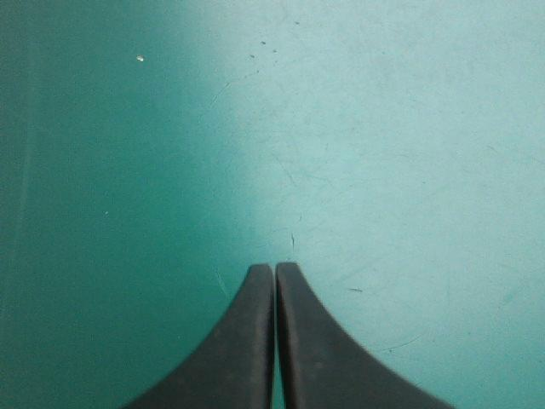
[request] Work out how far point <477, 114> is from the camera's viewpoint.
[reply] Point <477, 114> sits about 30.1 cm away.
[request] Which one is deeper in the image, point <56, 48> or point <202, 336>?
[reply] Point <56, 48>, it's more distant.
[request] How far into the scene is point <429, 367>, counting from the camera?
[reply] Looks like 26.5 cm.
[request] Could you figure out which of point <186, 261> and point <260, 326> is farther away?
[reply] Point <186, 261> is the more distant one.
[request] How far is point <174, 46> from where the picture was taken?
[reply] 31.6 cm, roughly.
